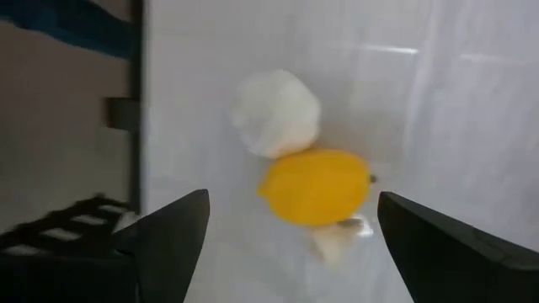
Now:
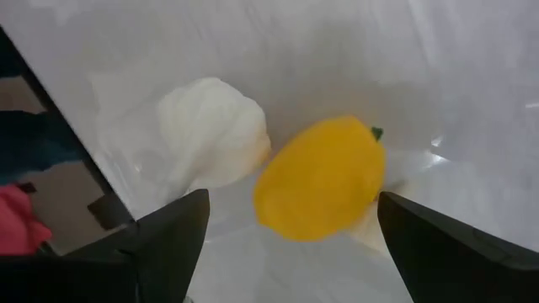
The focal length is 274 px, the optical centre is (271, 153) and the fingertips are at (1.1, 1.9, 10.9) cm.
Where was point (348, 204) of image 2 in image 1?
[327, 213]
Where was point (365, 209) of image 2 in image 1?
[333, 222]
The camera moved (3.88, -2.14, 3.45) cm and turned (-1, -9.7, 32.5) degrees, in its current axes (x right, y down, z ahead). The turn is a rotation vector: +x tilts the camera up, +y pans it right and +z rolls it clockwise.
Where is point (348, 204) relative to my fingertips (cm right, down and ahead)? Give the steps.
In image 1: (327, 213)
Lens distortion: small
Without the rotation = (327, 213) rotated by (1, 9.7, -32.5) degrees = (399, 157)
Disparity in x = 399 − 348 = 51 px
Pixels from centre = 399 − 271 = 128 px
Depth = (focal length × move right − pixels from centre × move ahead) / disparity = (274 × 3.88 − 128 × 3.45) / 51 = (1063.12 − 441.6) / 51 = 621.52 / 51 = 12.2 cm
Right of the camera = (x − centre x) × depth / focal length = (348 − 271) × 12.2 / 274 = 3.4 cm
Down from the camera = (y − centre y) × depth / focal length = (204 − 153) × 12.2 / 274 = 2.3 cm
Offset = (right, down, depth) − fingertips = (3.4, 2.3, 12.2) − (1.1, 1.9, 10.9) = (2.3, 0.4, 1.3) cm
Is that point where the fingertips would close? maybe
